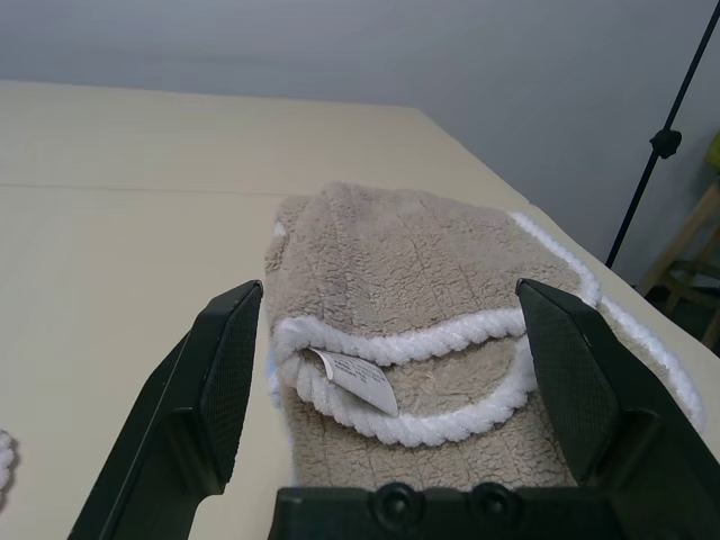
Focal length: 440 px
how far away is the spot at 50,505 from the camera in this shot 16.7 centimetres
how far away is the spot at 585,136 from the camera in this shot 104.1 centimetres
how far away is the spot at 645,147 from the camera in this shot 108.1 centimetres
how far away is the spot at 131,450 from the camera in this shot 7.0 centimetres
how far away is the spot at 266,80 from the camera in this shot 86.4 centimetres
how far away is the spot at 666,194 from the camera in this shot 117.9 centimetres
